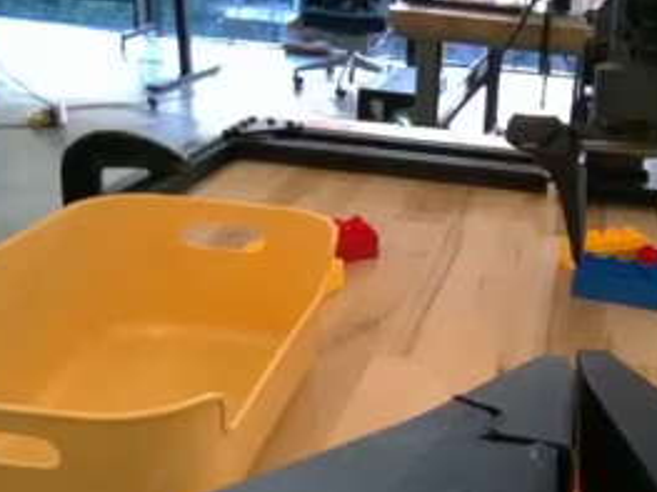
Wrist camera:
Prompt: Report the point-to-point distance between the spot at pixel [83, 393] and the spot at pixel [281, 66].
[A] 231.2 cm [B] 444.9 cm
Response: B

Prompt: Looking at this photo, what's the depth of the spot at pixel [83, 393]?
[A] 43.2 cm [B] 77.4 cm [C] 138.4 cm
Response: A

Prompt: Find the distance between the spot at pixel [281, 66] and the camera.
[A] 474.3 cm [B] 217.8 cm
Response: A

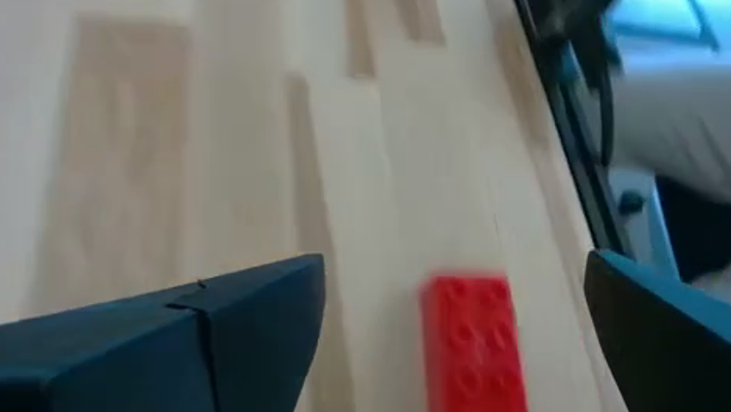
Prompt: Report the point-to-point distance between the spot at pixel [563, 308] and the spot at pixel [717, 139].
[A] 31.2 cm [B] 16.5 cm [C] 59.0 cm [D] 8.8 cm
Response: C

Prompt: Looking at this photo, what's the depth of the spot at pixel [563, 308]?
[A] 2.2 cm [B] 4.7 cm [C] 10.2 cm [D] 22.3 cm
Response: D

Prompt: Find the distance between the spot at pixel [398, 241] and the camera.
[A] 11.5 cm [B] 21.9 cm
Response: B

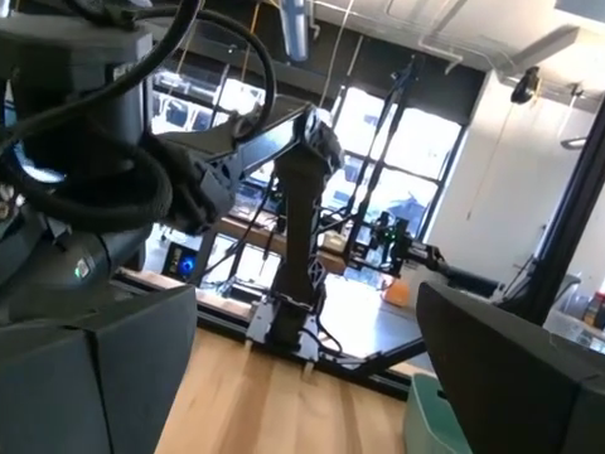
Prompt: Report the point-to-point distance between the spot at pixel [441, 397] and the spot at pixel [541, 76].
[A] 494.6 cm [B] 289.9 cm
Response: A

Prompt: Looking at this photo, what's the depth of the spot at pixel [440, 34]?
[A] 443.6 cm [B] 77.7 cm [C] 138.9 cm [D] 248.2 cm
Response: A

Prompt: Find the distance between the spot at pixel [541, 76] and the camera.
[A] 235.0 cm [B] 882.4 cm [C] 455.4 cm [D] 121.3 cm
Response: C

